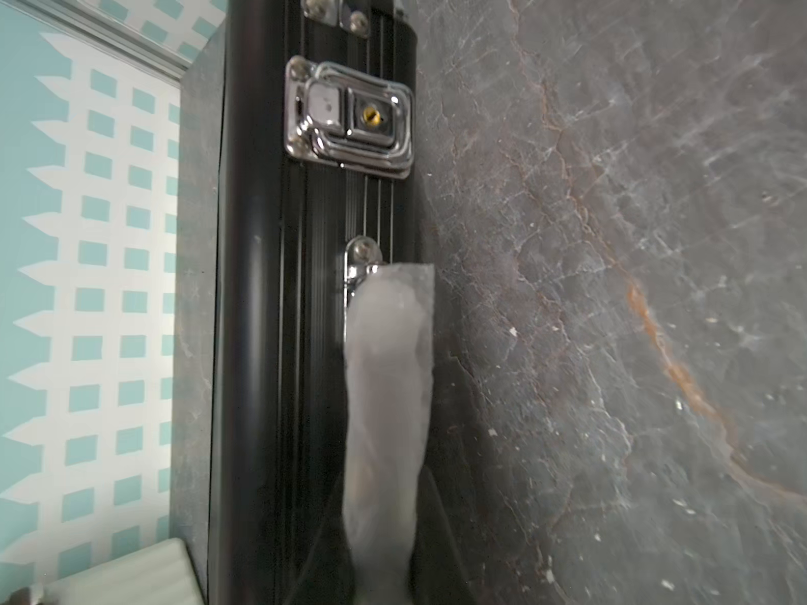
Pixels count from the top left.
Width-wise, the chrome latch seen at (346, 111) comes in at 3 cm.
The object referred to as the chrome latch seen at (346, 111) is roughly 4 cm long.
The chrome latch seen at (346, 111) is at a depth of 11 cm.
